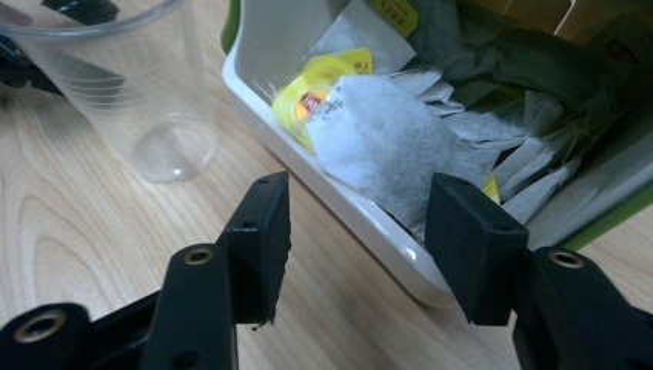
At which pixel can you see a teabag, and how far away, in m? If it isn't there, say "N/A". column 393, row 147, 0.13 m
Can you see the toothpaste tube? No.
